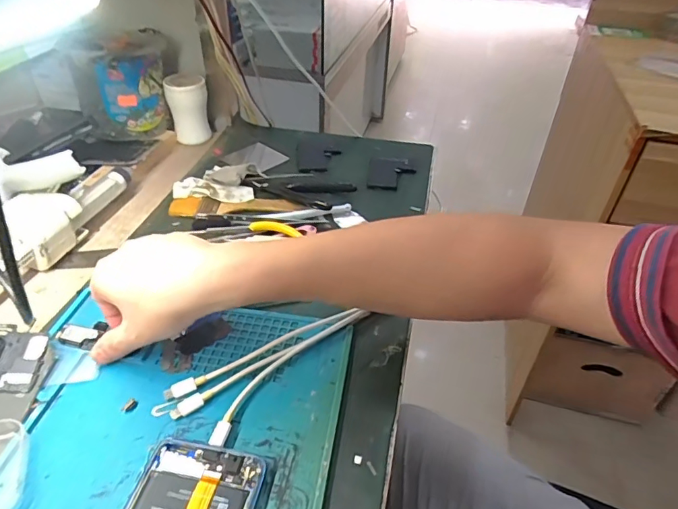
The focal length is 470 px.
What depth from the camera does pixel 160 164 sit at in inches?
24.55

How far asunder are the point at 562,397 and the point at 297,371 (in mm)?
1053

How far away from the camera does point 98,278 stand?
12.93 inches

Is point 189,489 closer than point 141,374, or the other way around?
point 189,489

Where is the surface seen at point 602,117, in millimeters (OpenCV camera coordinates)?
(500, -259, 886)

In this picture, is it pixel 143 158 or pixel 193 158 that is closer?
pixel 143 158

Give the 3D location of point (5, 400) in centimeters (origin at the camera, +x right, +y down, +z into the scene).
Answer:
(-23.7, 10.4, 33.2)

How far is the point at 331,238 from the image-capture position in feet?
1.043

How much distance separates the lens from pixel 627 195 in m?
0.722

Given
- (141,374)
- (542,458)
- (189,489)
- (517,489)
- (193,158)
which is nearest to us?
(189,489)

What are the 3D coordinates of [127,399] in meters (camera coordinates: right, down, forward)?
(-0.155, 0.106, 0.344)

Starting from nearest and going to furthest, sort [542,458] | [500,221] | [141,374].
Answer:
[500,221]
[141,374]
[542,458]

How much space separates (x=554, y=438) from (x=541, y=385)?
0.415ft

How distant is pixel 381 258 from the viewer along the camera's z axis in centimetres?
31.9

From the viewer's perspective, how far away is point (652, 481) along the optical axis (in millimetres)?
1006

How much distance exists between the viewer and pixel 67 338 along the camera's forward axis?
1.234 ft

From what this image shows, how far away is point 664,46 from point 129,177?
106.0cm

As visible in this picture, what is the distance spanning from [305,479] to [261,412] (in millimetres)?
59

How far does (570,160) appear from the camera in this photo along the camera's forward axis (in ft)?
3.329

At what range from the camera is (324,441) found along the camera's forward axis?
0.321 meters

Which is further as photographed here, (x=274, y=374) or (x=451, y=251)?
(x=274, y=374)

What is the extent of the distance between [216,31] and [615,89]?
2.287 ft

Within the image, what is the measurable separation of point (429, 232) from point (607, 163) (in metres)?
0.743
